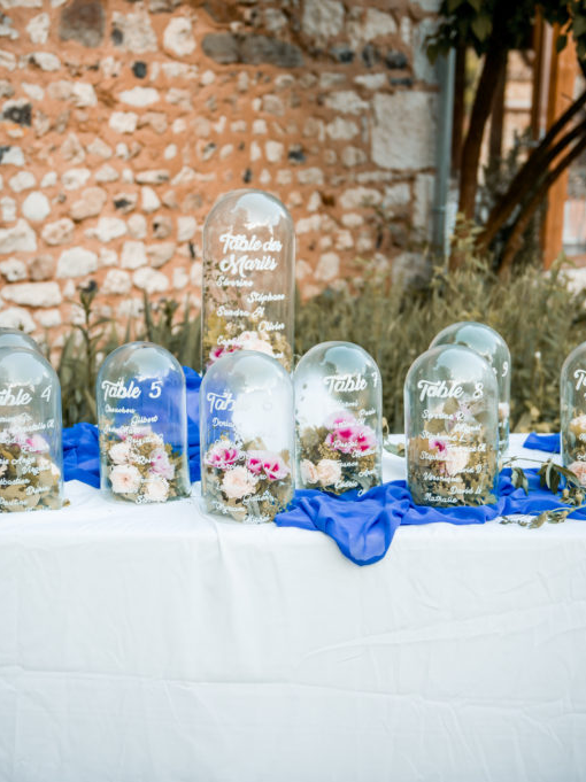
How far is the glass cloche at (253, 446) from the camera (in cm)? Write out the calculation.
Endpoints: (248, 350), (247, 522)
Actual size ≈ 35.6 cm
Size in pixels = √((248 − 247)² + (522 − 350)²) = 172 px
Focal length ≈ 990 px
Distance from the camera = focal length × actual size ÷ size in pixels = 990 × 35.6 ÷ 172 = 204.9 cm
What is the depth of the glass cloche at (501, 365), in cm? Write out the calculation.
Endpoints: (437, 333), (508, 446)
Actual size ≈ 33.7 cm
Size in pixels = √((508 − 437)² + (446 − 333)²) = 133 px
Distance from the camera = focal length × actual size ÷ size in pixels = 990 × 33.7 ÷ 133 = 250.8 cm
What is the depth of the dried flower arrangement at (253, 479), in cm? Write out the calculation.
Endpoints: (202, 478), (292, 478)
Actual size ≈ 18.6 cm
Size in pixels = 292 − 202 = 90 px
Distance from the camera = focal length × actual size ÷ size in pixels = 990 × 18.6 ÷ 90 = 204.6 cm
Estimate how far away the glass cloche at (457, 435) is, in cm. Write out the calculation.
Endpoints: (451, 344), (451, 506)
Actual size ≈ 34.4 cm
Size in pixels = 506 − 344 = 162 px
Distance from the camera = focal length × actual size ÷ size in pixels = 990 × 34.4 ÷ 162 = 210.2 cm
